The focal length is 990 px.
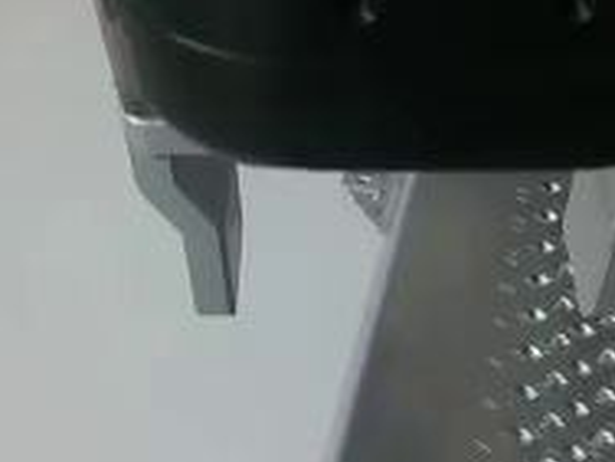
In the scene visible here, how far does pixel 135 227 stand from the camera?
1.303 ft

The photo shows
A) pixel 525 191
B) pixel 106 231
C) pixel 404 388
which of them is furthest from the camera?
pixel 525 191

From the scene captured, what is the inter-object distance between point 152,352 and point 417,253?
121 mm

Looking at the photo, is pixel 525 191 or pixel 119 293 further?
pixel 525 191

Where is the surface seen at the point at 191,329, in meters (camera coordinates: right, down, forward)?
(-0.043, 0.037, 0.369)

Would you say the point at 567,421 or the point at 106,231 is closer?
the point at 567,421

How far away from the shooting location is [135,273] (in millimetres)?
382

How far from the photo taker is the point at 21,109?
0.431 metres

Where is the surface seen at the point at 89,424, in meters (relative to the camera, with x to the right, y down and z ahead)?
(-0.073, 0.065, 0.335)

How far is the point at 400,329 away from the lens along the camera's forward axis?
38.5 centimetres

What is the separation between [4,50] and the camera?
456 mm

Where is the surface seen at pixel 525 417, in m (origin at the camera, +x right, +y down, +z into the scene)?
(0.081, 0.069, 0.366)

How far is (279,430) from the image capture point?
0.346 m

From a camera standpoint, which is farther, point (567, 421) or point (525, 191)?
point (525, 191)

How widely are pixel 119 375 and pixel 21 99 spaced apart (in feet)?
0.488

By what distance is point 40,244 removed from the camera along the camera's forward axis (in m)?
0.383

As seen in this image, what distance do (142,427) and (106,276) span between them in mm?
67

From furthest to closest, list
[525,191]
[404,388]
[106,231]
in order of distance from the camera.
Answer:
[525,191] → [106,231] → [404,388]

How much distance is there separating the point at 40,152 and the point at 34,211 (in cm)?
3.3

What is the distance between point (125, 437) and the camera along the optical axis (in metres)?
0.334

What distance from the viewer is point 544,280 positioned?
419 millimetres

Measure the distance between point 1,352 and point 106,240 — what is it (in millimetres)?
63

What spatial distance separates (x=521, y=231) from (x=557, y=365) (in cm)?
7.1
